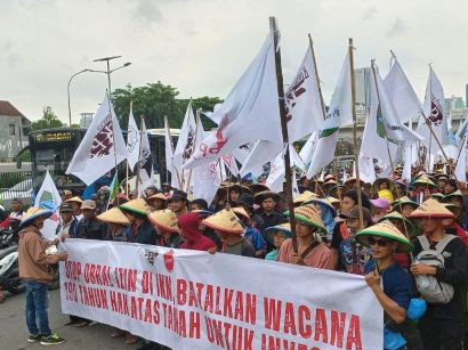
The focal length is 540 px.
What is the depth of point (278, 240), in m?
4.805
